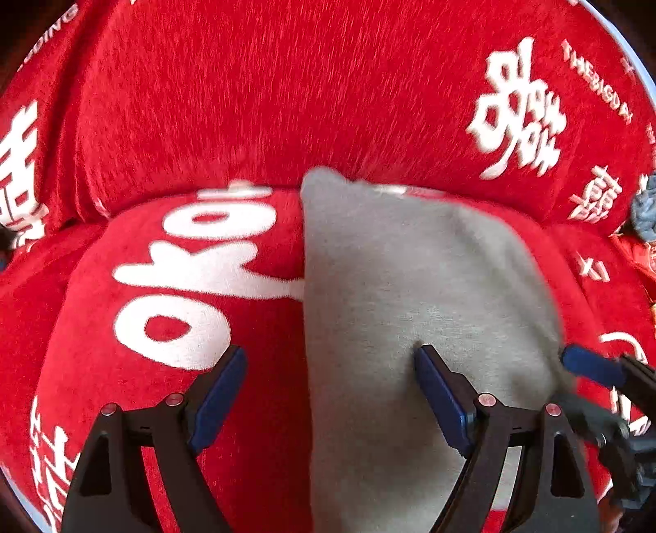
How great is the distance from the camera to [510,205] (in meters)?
0.31

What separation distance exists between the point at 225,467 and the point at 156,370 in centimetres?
8.7

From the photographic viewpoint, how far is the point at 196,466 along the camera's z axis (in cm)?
4.5

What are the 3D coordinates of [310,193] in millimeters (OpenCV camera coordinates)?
(-19, -80, 224)

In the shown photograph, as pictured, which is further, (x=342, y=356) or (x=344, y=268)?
(x=344, y=268)

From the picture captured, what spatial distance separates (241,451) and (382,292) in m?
0.13

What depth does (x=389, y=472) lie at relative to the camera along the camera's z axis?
86 millimetres

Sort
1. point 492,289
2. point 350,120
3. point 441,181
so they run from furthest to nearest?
point 441,181, point 350,120, point 492,289

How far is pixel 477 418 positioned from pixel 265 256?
199 mm

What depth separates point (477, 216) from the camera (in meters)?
0.20

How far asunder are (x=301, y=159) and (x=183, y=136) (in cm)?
13.0

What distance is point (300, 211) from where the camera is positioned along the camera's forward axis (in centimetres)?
26.0

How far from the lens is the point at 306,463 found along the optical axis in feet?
0.39

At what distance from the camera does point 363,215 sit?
0.20 metres

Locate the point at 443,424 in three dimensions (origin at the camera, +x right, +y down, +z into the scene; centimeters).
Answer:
(4.2, 5.4, 7.6)

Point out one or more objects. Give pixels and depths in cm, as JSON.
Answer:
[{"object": "small grey garment", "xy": [410, 295], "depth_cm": 14.5}]

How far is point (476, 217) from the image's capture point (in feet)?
0.67

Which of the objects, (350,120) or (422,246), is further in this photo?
(350,120)
